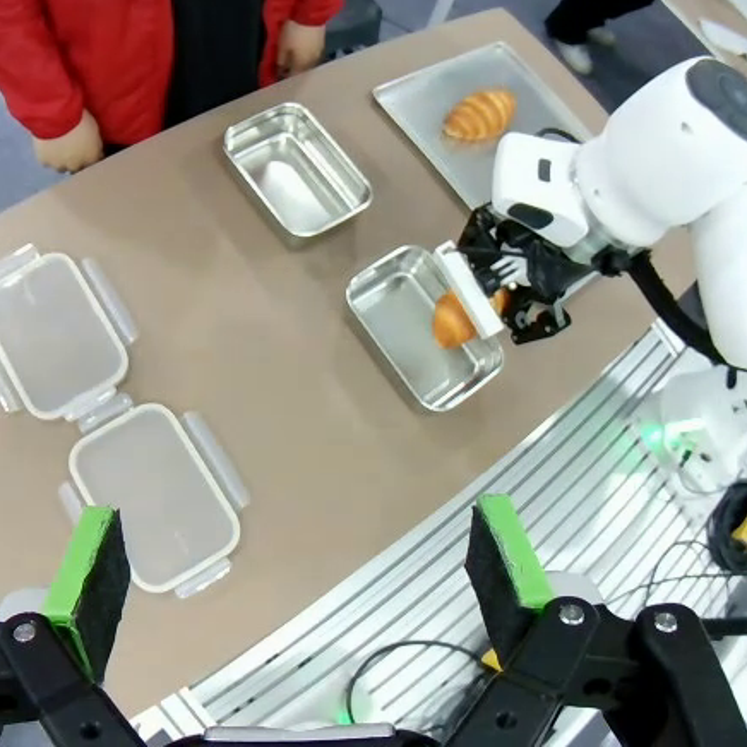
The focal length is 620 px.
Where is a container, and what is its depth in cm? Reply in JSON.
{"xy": [304, 182], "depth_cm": 79.9}
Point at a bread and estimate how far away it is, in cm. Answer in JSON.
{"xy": [482, 113], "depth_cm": 83.7}
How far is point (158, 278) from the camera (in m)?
0.72
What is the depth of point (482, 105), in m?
0.84
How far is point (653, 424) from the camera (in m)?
0.90
